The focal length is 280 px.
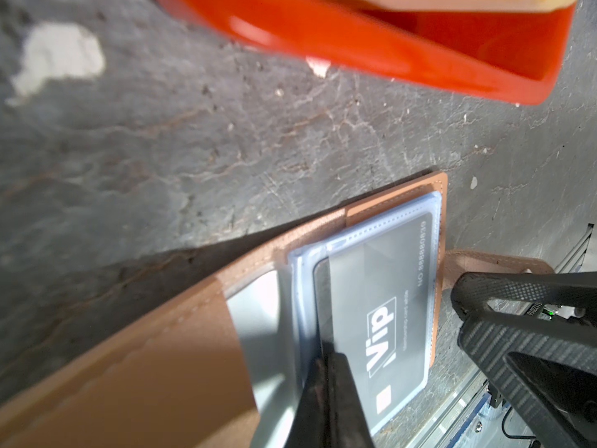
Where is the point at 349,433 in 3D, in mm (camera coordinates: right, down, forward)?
(12, 45, 65)

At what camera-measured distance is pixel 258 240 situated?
0.077 m

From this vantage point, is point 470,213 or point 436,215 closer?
point 436,215

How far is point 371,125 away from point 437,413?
20.8cm

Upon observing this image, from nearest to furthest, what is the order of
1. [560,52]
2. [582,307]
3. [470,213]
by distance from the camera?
1. [560,52]
2. [582,307]
3. [470,213]

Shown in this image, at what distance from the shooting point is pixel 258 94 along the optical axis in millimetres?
66

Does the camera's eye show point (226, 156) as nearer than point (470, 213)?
Yes

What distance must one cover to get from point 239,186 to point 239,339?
0.124 ft

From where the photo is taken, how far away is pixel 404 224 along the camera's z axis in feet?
0.325

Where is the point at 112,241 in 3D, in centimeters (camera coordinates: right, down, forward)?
(-3.5, 0.3, 5.9)

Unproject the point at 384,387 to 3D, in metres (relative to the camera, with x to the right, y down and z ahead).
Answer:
(0.037, 0.064, 0.116)

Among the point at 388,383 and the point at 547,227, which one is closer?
the point at 388,383

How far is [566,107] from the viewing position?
19.9 centimetres

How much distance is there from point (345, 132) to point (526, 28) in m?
0.052

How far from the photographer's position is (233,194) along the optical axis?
2.73 inches

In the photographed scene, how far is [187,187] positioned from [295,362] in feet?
0.192

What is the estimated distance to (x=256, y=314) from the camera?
0.078 meters

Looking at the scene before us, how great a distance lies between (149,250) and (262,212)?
0.026 meters

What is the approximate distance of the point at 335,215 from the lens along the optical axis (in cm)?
8.6

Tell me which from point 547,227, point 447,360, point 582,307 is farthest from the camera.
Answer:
point 547,227

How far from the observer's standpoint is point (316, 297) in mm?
84

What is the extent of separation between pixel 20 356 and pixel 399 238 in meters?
0.098

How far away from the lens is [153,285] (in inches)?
2.57
